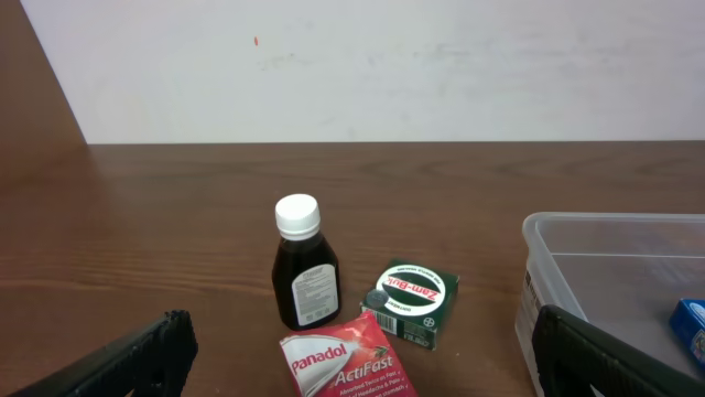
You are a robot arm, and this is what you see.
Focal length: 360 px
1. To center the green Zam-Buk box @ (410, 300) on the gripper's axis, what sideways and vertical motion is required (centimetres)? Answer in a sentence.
In the gripper's frame, pointing the fingers straight at the green Zam-Buk box @ (410, 300) calls for a shift of 4.3 centimetres right and 12.3 centimetres down.
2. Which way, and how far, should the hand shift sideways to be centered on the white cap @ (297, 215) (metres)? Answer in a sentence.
To line the gripper up with the white cap @ (297, 215), it needs to move 0.039 metres left.
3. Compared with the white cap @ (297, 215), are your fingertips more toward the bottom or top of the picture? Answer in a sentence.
The fingertips are nearer the bottom of the picture than the white cap @ (297, 215).
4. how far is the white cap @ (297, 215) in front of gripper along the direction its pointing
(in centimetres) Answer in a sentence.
Looking down the gripper's axis, the fingertips are behind the white cap @ (297, 215) by 14.2 centimetres.
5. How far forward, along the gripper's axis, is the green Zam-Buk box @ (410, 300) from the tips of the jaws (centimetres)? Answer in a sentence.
The fingertips would draw level with the green Zam-Buk box @ (410, 300) after a forward move of 14.7 centimetres.
